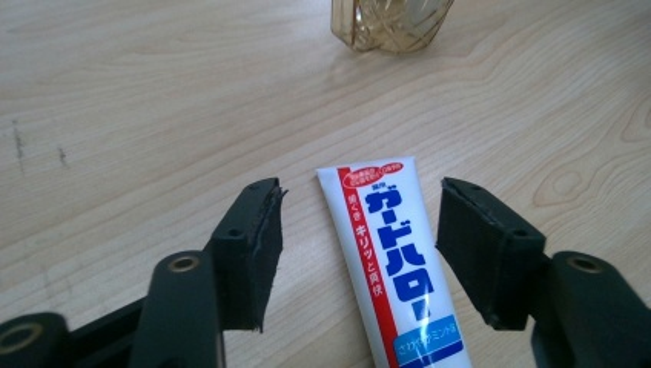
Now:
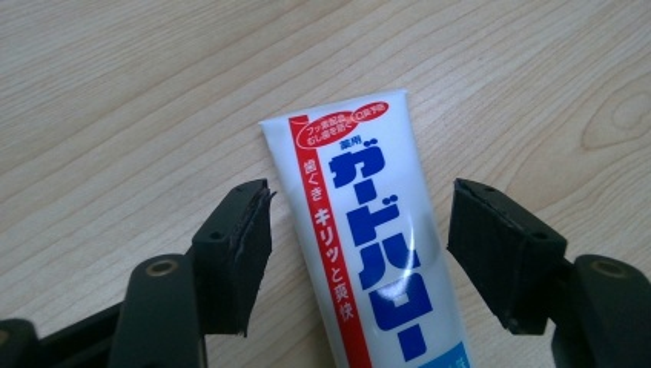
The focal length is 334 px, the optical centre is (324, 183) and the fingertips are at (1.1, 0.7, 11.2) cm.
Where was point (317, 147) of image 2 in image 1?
[356, 187]
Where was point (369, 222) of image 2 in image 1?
[392, 235]
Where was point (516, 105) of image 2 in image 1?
[488, 172]
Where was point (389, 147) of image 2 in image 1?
[404, 191]
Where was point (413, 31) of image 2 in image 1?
[418, 119]
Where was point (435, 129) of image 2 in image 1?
[433, 184]
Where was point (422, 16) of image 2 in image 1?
[424, 110]
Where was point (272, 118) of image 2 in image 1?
[325, 168]
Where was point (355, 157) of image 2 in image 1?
[382, 195]
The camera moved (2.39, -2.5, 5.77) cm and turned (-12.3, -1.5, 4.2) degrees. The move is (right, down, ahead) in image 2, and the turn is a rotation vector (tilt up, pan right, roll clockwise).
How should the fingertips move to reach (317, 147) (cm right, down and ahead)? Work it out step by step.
In image 1: (356, 187)
Lens distortion: small
With the camera's turn undone = (356, 187) rotated by (12.3, 1.5, -4.2) degrees = (363, 112)
Shift in x = 363 - 317 = 46 px
Pixels from centre = 363 - 324 = 39 px
Depth = (focal length * move right - pixels from centre * move ahead) / shift = (334 * 2.39 - 39 * 5.77) / 46 = (798.26 - 225.03) / 46 = 573.23 / 46 = 12.5 cm
Right of the camera = (x - centre x) * depth / focal length = (317 - 324) * 12.5 / 334 = -0.3 cm
Down from the camera = (y - centre y) * depth / focal length = (147 - 183) * 12.5 / 334 = -1.3 cm
Offset = (right, down, depth) - fingertips = (-0.3, -1.3, 12.5) - (1.1, 0.7, 11.2) = (-1.4, -2.0, 1.3) cm
Between the fingers? no
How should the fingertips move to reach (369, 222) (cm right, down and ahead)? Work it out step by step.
In image 1: (392, 235)
Lens distortion: small
With the camera's turn undone = (392, 235) rotated by (12.3, 1.5, -4.2) degrees = (402, 158)
Shift in y = 158 - 222 = -64 px
Pixels from centre = 158 - 183 = -25 px
Depth = (focal length * move down - pixels from centre * move ahead) / shift = (334 * (-2.5) - (-25) * 5.77) / (-64) = (-835 - (-144.25)) / (-64) = -690.75 / (-64) = 10.8 cm
Right of the camera = (x - centre x) * depth / focal length = (369 - 324) * 10.8 / 334 = 1.5 cm
Down from the camera = (y - centre y) * depth / focal length = (222 - 183) * 10.8 / 334 = 1.3 cm
Offset = (right, down, depth) - fingertips = (1.5, 1.3, 10.8) - (1.1, 0.7, 11.2) = (0.4, 0.6, -0.4) cm
Between the fingers? yes
